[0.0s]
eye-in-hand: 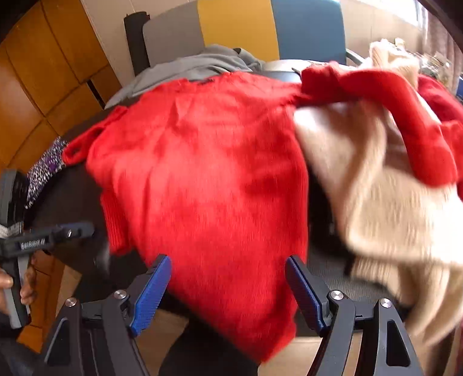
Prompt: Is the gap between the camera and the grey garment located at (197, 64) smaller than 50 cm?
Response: No.

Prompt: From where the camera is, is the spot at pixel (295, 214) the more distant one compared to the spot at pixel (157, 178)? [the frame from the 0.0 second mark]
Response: No.

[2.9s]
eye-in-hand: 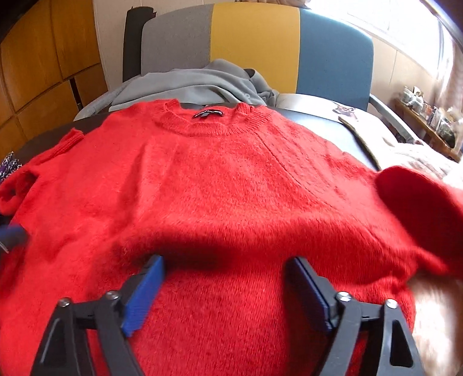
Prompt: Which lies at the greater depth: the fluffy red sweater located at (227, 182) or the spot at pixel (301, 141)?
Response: The spot at pixel (301, 141).

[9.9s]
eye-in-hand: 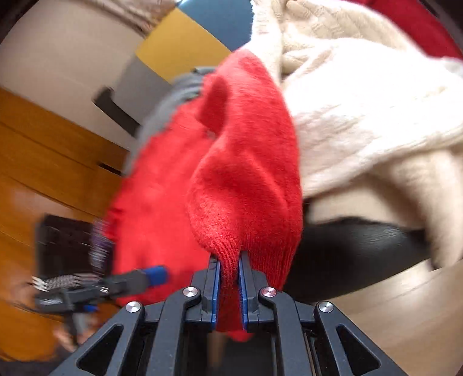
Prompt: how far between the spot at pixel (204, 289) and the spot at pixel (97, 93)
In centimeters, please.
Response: About 153.6 cm.

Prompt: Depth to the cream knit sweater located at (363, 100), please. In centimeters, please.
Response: About 7.6 cm.

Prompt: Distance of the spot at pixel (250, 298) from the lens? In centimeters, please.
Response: About 6.2 cm.

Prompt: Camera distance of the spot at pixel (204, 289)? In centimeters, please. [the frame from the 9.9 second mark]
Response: About 6.8 cm.

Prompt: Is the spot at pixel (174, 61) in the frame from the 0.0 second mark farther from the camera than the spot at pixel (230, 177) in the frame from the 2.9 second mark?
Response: Yes.

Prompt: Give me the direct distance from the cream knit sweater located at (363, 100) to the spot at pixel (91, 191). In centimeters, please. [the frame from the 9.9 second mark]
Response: About 151.7 cm.

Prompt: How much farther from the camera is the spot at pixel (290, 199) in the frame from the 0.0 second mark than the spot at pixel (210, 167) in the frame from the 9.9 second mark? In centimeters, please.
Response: 5.3 cm.

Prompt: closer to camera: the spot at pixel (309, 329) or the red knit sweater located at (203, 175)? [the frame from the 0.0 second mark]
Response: The spot at pixel (309, 329).

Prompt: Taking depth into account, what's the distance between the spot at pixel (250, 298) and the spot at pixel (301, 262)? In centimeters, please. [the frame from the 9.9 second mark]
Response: About 8.6 cm.

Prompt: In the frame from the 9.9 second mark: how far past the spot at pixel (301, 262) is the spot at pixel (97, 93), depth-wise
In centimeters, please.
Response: About 84.6 cm.

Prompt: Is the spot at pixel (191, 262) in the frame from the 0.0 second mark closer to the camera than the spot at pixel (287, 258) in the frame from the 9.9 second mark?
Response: No.

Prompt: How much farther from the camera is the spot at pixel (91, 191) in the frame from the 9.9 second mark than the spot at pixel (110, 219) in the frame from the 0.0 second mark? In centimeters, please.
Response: 92.1 cm.

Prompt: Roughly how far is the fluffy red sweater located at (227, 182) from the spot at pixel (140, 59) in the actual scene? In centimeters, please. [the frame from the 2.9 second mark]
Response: About 102.3 cm.

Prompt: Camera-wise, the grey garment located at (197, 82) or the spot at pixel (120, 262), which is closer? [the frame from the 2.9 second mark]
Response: The spot at pixel (120, 262).

